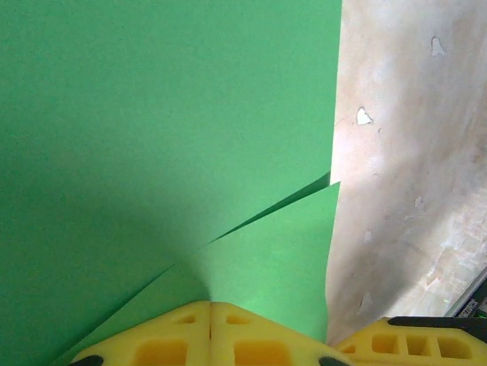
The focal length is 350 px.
The arm's lateral step to align the jaws with the paper seen at x=106, y=83 is 18 mm to the left.
In the gripper frame, the vertical correction needed to align with the paper seen at x=106, y=83 is 63 mm up.
